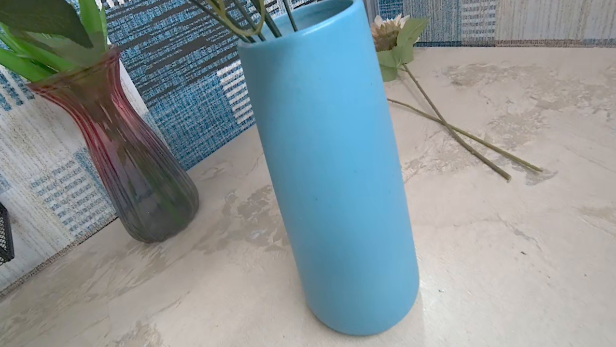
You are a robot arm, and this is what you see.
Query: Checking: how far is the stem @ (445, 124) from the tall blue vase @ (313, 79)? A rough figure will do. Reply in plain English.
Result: I get 350 mm.
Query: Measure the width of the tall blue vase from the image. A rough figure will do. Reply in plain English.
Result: 79 mm or so.
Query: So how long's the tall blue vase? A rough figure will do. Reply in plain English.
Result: I'd put the tall blue vase at 222 mm.
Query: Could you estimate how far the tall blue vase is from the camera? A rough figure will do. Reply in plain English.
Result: Depth: 158 mm.
